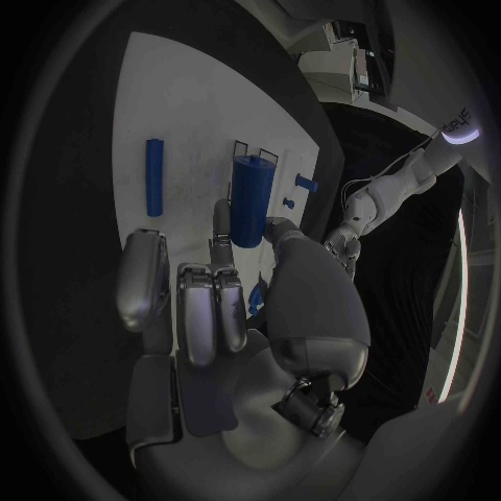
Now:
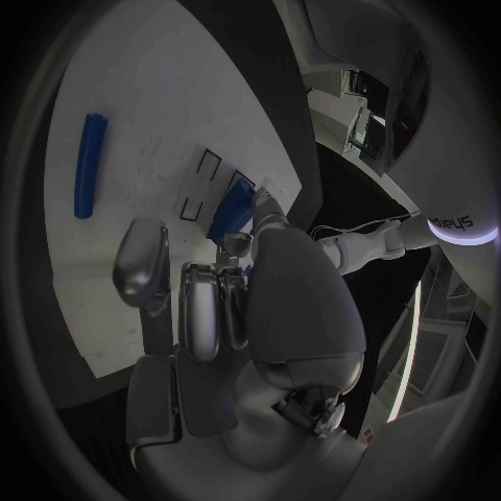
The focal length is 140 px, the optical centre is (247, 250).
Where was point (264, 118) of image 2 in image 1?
[270, 101]
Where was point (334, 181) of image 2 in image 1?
[351, 133]
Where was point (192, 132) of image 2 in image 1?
[222, 132]
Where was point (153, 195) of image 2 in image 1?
[204, 188]
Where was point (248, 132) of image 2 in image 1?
[262, 117]
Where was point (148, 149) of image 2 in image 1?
[194, 155]
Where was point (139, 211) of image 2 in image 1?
[195, 204]
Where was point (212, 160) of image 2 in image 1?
[241, 147]
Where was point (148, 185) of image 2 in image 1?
[199, 181]
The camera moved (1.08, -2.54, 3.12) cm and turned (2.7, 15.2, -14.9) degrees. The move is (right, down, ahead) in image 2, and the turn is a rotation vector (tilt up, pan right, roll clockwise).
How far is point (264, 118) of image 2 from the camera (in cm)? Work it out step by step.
Same point in image 1: (270, 101)
Lens distortion: too large to triangulate
Depth ≈ 13.9 cm
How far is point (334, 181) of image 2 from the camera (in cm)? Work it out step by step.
Same point in image 1: (351, 133)
Lens distortion: too large to triangulate
Depth ≈ 115.7 cm
